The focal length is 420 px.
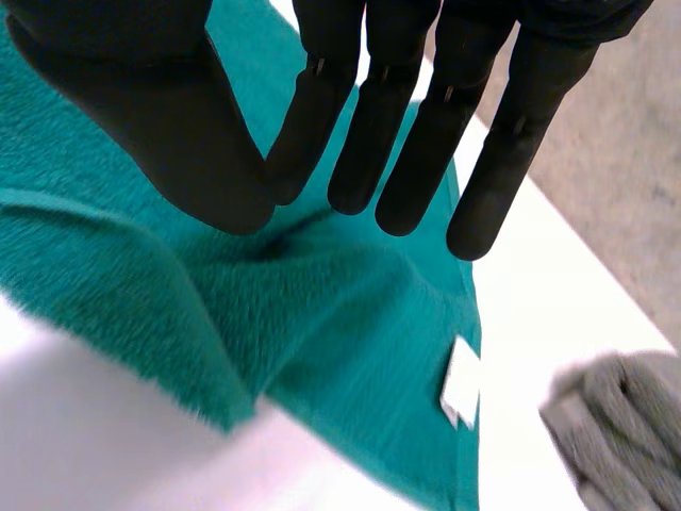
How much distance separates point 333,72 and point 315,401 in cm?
14.1

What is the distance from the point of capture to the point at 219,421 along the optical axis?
16.5 cm

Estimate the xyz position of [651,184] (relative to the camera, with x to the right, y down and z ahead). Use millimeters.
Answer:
(398, -85, 524)

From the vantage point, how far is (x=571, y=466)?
0.276m

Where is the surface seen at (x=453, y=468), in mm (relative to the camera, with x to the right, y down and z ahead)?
(62, 115, 222)

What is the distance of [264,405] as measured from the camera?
0.179 meters

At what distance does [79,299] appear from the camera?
0.158m

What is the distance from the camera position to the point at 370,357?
22.7 centimetres

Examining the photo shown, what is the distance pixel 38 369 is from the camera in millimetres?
141

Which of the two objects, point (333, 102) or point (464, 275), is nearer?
point (333, 102)

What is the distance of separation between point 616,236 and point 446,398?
0.467m

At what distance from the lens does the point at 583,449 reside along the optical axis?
263 millimetres

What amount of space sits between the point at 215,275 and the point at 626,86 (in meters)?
0.556

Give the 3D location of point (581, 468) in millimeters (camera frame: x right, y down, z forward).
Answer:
(156, 138, 264)

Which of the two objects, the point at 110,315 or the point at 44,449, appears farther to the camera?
the point at 110,315

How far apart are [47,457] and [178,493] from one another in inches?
1.71

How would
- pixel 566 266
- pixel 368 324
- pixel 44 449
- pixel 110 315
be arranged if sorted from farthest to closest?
pixel 566 266
pixel 368 324
pixel 110 315
pixel 44 449

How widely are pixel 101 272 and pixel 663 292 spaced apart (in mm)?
660

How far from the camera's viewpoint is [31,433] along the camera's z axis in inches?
5.17

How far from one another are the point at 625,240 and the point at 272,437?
57.8cm

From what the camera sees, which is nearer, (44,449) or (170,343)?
(44,449)

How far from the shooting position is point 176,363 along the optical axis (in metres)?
0.166

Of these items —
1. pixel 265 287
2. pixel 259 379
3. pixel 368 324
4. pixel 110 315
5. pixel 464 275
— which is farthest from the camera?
pixel 464 275
